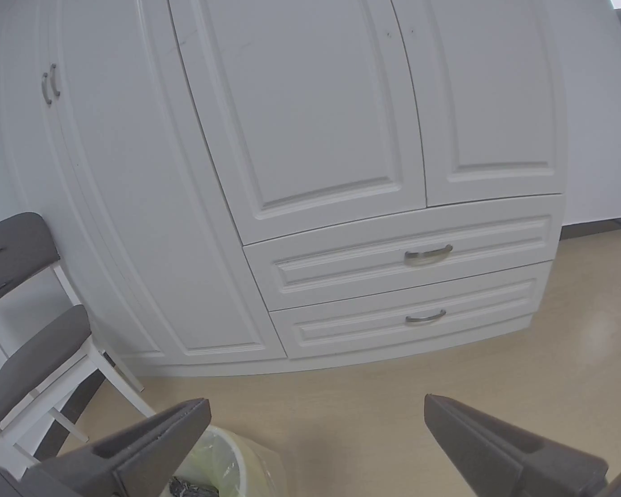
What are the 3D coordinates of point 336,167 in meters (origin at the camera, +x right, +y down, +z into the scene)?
(0.048, -0.153, 0.433)

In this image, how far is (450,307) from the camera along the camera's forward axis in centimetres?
53.3

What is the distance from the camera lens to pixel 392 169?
16.83 inches

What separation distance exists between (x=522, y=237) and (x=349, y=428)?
634mm

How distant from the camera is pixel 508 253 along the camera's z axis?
1.522 feet

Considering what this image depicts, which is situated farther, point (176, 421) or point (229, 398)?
point (229, 398)

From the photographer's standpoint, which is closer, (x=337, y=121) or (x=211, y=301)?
(x=337, y=121)

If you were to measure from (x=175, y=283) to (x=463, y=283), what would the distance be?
0.736 m

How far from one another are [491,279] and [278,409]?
67.8 centimetres

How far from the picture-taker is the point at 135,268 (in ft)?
1.790

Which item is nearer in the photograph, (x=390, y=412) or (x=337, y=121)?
(x=337, y=121)

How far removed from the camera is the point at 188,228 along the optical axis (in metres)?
0.495

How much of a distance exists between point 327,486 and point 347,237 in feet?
1.794

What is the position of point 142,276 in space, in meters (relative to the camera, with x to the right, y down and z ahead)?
(-0.464, 0.063, 0.555)

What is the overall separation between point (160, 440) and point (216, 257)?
506mm

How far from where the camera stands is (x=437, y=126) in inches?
15.24

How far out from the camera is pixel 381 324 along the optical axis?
22.37 inches

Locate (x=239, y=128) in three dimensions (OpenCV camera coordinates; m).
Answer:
(-0.131, -0.227, 0.412)

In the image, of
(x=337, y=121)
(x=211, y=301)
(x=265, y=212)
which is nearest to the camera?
(x=337, y=121)

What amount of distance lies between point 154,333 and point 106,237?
342 millimetres

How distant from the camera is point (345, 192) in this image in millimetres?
451

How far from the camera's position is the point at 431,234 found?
0.466 meters

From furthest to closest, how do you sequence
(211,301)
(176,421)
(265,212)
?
(211,301) → (265,212) → (176,421)
